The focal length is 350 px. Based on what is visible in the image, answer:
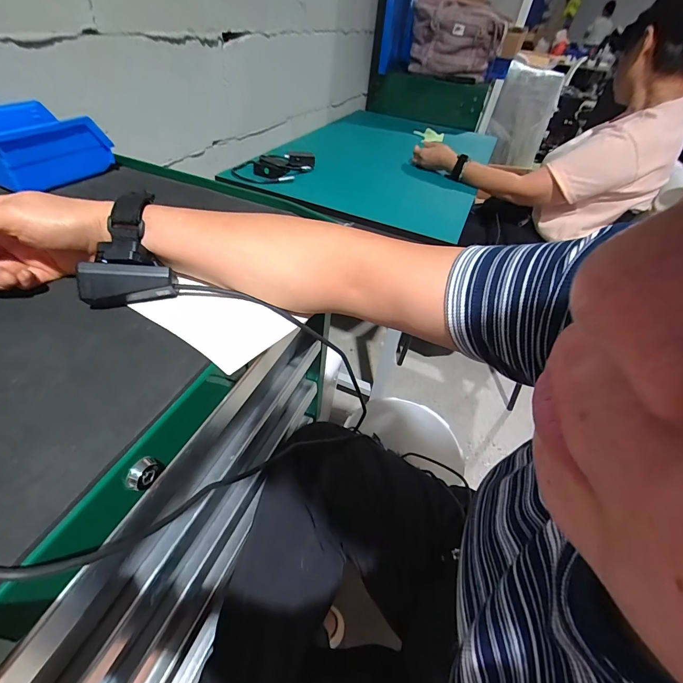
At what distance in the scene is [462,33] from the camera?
122.6cm

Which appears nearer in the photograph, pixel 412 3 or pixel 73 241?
pixel 73 241

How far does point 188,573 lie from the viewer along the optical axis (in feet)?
1.25

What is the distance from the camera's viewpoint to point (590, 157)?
0.80 meters

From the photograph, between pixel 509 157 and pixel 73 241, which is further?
pixel 509 157

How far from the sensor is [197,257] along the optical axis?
11.42 inches

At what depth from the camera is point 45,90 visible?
1.733 ft

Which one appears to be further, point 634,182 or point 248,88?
point 248,88

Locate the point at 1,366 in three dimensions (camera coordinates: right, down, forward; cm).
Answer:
(-24.0, 1.8, 24.0)

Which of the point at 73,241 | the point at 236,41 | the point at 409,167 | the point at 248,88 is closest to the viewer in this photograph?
the point at 73,241

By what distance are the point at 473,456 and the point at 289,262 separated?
113.7 centimetres

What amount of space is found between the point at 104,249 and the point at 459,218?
912mm

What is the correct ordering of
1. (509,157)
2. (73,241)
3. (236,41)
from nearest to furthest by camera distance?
(73,241), (236,41), (509,157)

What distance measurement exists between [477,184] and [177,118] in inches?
29.35

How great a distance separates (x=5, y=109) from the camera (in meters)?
0.45

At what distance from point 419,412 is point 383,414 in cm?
10.2

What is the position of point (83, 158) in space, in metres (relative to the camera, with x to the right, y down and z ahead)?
(-0.348, -0.247, 0.464)

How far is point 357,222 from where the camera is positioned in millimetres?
768

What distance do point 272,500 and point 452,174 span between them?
0.92 meters

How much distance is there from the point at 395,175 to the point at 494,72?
83.9 cm

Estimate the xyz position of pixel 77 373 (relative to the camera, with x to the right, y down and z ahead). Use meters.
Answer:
(-0.186, 0.022, 0.241)

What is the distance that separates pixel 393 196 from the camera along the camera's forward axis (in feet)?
3.36

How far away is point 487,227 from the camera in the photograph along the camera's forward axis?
1.04 meters
